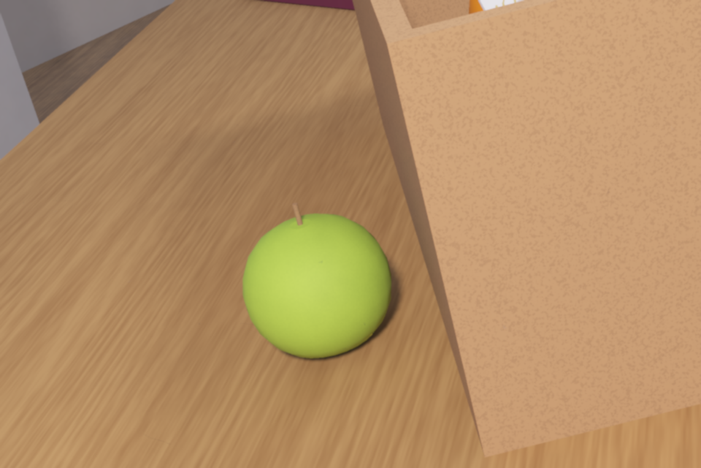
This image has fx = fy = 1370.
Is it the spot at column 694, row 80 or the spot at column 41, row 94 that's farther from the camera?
the spot at column 41, row 94
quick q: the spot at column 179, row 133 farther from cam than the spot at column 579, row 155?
yes
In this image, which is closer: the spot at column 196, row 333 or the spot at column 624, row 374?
the spot at column 624, row 374
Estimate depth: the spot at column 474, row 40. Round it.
18 in
